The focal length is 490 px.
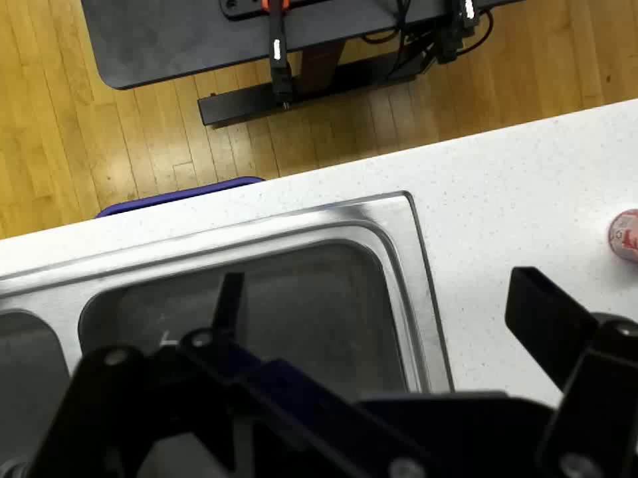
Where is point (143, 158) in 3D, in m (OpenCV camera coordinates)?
(-0.510, -0.234, 1.381)

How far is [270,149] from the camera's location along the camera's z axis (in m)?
1.413

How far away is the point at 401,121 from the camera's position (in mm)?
1441

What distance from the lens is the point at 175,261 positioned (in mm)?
528

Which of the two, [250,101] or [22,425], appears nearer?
[22,425]

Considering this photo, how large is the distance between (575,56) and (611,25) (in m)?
0.132

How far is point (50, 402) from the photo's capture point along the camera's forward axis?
63.6 centimetres

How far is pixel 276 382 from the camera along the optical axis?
93 millimetres

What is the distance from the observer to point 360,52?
1.392 m

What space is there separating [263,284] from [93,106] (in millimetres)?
1025

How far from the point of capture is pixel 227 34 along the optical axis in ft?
1.723

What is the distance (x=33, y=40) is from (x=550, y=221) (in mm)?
1419

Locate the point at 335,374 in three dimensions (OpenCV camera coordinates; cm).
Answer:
(2.1, 18.4, 66.4)

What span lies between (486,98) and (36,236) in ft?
4.247

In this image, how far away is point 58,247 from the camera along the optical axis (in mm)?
523

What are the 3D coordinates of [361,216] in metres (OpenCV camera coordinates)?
(0.046, -0.024, 0.541)

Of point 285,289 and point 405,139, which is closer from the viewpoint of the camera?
point 285,289

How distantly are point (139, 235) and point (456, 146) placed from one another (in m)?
0.364

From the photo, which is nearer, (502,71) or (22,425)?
(22,425)

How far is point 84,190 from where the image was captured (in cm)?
137.5

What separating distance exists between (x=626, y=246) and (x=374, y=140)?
96.1cm
